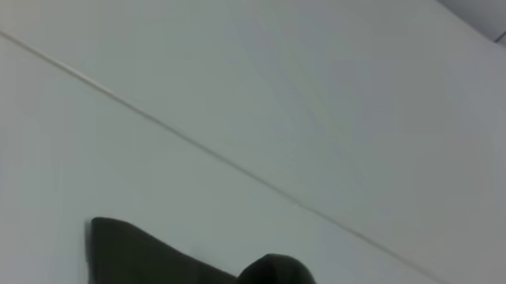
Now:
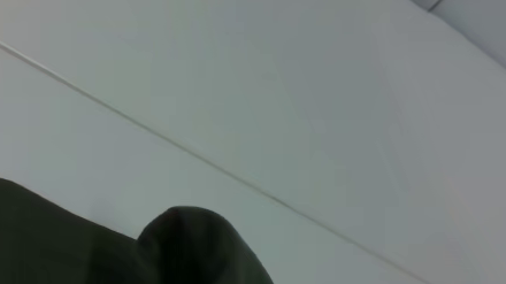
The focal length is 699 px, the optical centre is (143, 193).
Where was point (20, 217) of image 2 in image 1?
[136, 257]
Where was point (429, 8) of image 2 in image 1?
[495, 39]
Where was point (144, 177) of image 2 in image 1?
[239, 217]
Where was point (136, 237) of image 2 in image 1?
[236, 276]
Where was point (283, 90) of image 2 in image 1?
[360, 128]
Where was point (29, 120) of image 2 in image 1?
[136, 163]
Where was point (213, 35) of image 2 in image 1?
[292, 75]
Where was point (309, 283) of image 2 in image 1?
out of view
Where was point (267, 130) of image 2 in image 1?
[347, 169]
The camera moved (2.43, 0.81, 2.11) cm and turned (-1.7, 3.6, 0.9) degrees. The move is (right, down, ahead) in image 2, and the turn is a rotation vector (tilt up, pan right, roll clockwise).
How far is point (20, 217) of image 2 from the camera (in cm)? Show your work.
Same point in image 1: (136, 257)
Lens distortion: small
Corrected for the turn = (136, 257) rotated by (1.7, -3.6, -0.9) degrees = (93, 237)
Disparity in x = 93 - 20 = 73 px
Pixels from centre = 93 - 143 = -50 px
Depth = (focal length * move right - pixels from centre * move ahead) / disparity = (699 * 2.43 - (-50) * 2.11) / 73 = (1698.57 - (-105.5)) / 73 = 1804.07 / 73 = 24.7 cm
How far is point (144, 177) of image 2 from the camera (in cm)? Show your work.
Same point in image 1: (239, 217)
Lens distortion: small
Corrected for the turn = (239, 217) rotated by (1.7, -3.6, -0.9) degrees = (195, 195)
Disparity in x = 195 - 144 = 51 px
Pixels from centre = 195 - 143 = 52 px
Depth = (focal length * move right - pixels from centre * move ahead) / disparity = (699 * 2.43 - 52 * 2.11) / 51 = (1698.57 - 109.72) / 51 = 1588.85 / 51 = 31.2 cm
